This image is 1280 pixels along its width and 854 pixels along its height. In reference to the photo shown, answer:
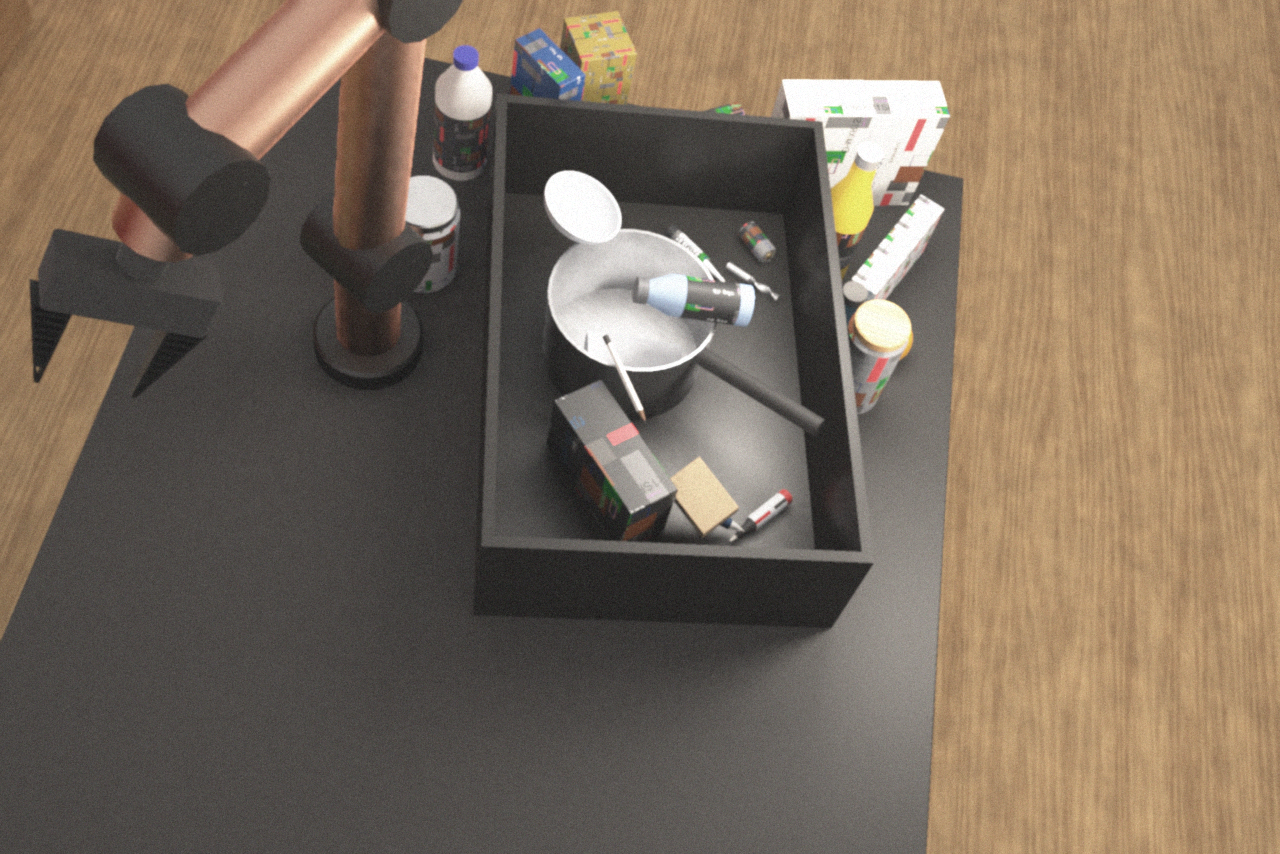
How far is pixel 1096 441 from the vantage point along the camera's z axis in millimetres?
2881

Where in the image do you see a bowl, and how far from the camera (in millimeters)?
[581, 208], 1743 millimeters

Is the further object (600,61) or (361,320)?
(600,61)

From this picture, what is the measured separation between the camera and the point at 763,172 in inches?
73.63

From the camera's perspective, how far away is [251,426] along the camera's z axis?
5.478 ft

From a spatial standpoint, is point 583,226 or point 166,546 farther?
point 583,226

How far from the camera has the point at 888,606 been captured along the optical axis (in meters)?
1.671

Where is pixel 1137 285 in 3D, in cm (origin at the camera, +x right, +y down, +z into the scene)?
(105.1, -29.9, 310.4)

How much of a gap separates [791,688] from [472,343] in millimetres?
559

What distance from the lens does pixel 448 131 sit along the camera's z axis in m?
1.822

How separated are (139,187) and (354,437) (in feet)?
1.810

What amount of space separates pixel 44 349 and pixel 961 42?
2.591m

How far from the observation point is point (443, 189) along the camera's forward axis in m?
1.719

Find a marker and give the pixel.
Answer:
(764,513)

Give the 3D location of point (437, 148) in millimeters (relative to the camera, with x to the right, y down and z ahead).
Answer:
(-257, -354, 1866)

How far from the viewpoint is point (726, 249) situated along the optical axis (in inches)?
74.74

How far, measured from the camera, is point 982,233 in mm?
3115

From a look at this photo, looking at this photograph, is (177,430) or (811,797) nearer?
(811,797)

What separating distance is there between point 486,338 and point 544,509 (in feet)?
0.670
